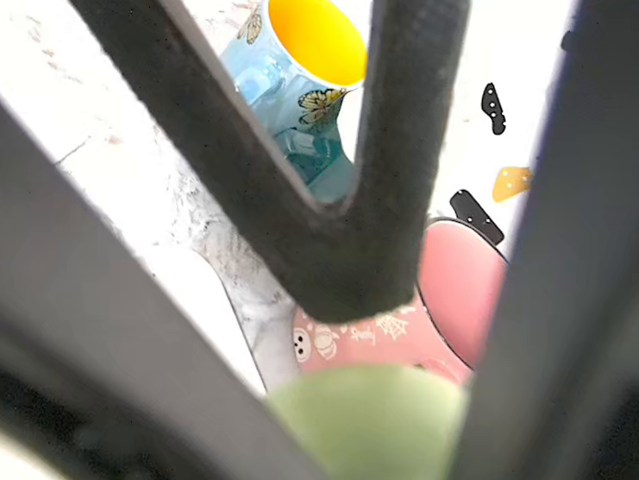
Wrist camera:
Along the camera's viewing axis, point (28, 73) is 357 millimeters out.
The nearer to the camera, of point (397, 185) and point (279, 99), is point (397, 185).
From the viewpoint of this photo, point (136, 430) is 35 millimeters away.
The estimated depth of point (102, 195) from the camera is 361 millimeters.
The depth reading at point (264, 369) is 393 millimeters.
